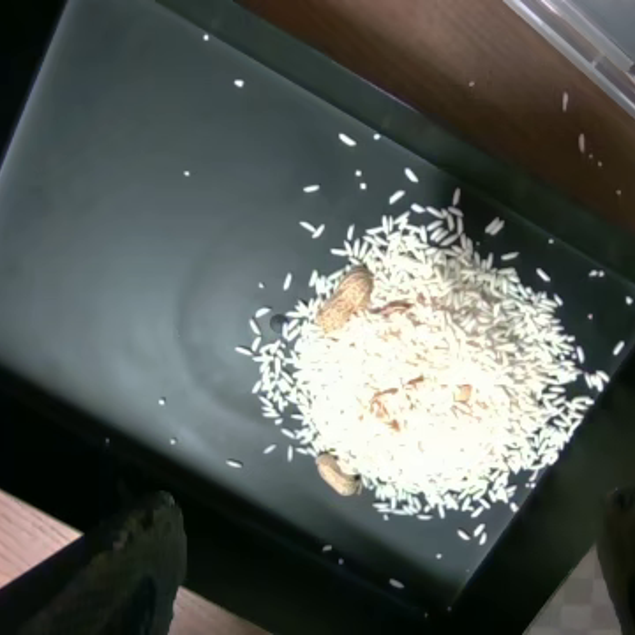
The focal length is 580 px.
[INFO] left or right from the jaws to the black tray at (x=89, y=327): Left
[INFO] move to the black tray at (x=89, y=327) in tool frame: Left by 12.0 cm; down by 3.3 cm; forward by 13.6 cm
